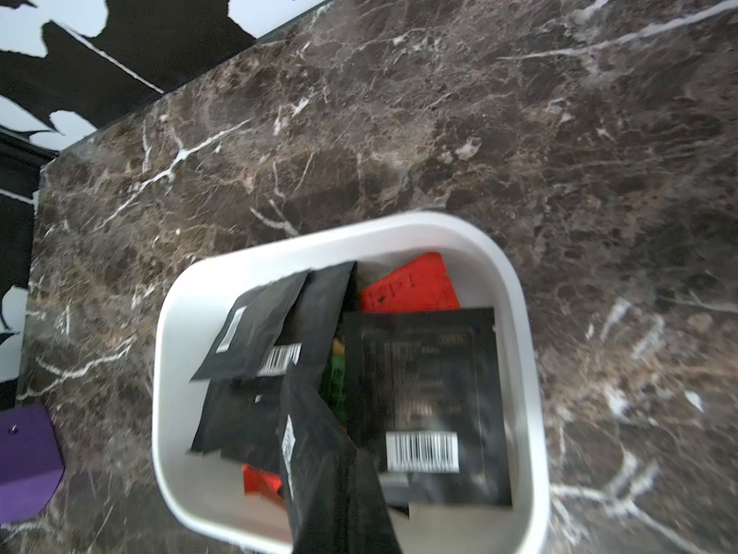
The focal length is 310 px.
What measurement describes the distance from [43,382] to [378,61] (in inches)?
22.09

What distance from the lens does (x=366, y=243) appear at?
18.4cm

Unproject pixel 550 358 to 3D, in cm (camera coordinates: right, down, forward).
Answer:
(10.4, 4.4, 18.9)

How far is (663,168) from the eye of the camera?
0.184 meters

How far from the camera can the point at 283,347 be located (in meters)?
0.190

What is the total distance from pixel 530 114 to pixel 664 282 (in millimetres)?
118

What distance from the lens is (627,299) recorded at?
18.1 centimetres

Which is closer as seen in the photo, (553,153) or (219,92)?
(553,153)

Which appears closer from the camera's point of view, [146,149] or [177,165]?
[177,165]

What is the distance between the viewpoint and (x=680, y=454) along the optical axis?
16.4 cm

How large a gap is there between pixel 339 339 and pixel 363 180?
12.6 centimetres

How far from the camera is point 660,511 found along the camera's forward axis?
0.164 m

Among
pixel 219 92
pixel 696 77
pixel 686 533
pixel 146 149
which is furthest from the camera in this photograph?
pixel 146 149

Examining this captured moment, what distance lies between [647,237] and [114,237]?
1.659ft

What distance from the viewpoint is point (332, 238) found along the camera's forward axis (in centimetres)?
18.0

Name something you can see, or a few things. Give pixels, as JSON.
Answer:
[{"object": "black tea bag", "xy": [315, 456]}]

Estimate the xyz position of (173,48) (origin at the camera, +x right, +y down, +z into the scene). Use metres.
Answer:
(-0.222, -0.241, 0.338)

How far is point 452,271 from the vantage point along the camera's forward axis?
203 mm
